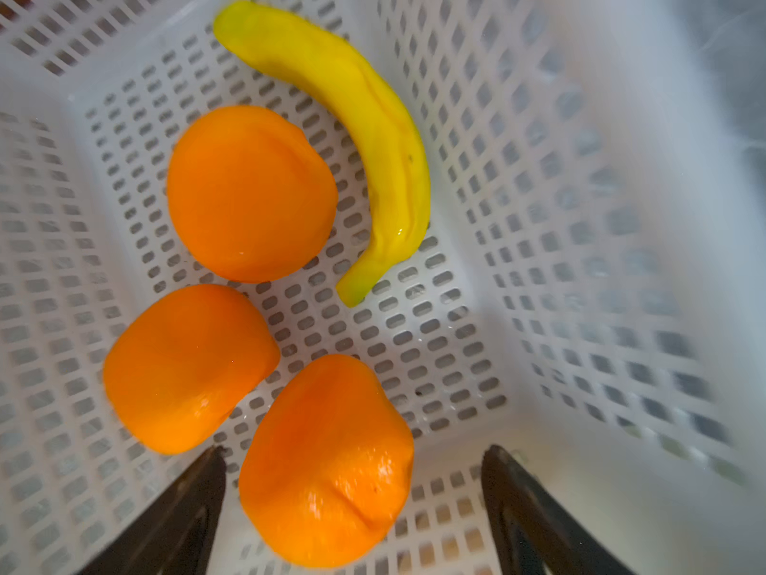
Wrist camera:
(1) vertical gripper-frame offset to the banana at (x=354, y=125)?
[A] up 3.2in [B] down 3.2in
Solution: A
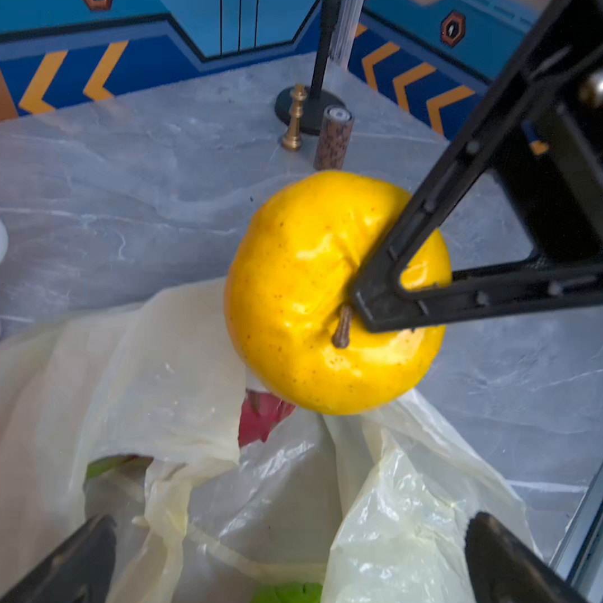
(2) vertical gripper-frame offset to the yellow fruit at (x=314, y=294)?
[A] down 1.8in [B] up 1.8in
Solution: B
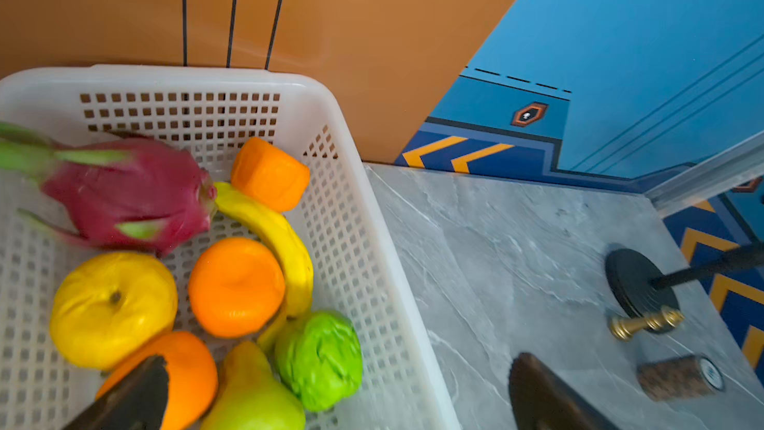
(3) vertical gripper-frame offset to the white basket at (x=156, y=79)?
[A] up 1.0in [B] down 1.0in
Solution: A
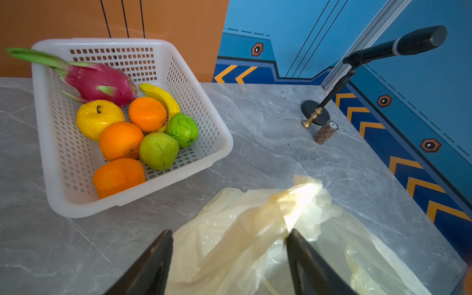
(4) vertical gripper-frame offset to the dragon fruit?
[A] down 1.8in [B] up 1.8in
Solution: B
